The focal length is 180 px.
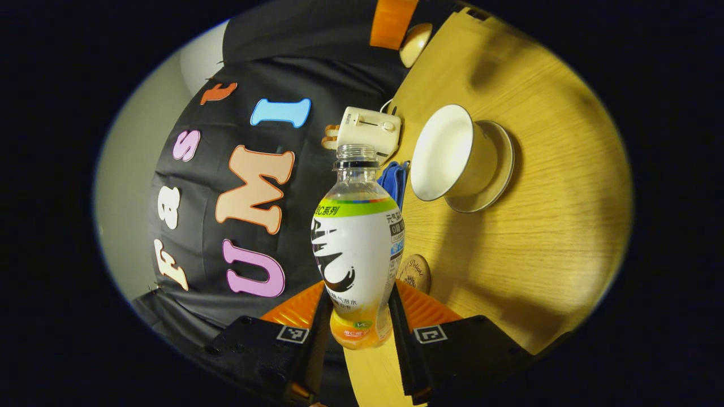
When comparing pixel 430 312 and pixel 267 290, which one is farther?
pixel 267 290

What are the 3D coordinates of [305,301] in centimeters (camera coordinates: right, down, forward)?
(-3.5, 6.8, 9.6)

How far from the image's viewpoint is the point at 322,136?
0.68 meters

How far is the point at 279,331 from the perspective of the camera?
0.06m

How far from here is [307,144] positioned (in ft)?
2.22

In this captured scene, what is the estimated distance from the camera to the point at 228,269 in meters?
0.60

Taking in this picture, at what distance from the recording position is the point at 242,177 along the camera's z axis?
2.058 ft

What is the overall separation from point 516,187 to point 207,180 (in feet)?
3.29

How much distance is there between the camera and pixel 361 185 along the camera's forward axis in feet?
0.33

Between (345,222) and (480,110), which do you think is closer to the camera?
(345,222)

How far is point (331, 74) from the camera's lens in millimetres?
602

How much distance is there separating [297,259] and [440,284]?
0.63m

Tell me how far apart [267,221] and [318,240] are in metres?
0.66

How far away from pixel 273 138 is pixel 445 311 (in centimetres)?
81.1

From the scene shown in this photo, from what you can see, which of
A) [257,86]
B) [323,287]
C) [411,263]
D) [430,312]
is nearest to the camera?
[430,312]

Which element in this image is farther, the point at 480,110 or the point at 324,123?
the point at 324,123

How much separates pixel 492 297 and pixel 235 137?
3.162 feet

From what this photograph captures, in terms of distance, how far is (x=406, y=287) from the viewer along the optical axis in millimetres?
116

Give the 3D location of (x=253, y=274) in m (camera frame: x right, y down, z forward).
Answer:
(-0.464, 0.329, 0.625)

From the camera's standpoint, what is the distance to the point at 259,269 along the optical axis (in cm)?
63.6

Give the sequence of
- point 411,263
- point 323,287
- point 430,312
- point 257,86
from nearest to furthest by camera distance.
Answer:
point 430,312 < point 323,287 < point 411,263 < point 257,86

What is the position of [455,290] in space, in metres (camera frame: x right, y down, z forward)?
(0.092, 0.094, 0.143)

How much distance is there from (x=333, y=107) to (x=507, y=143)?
29.52 inches
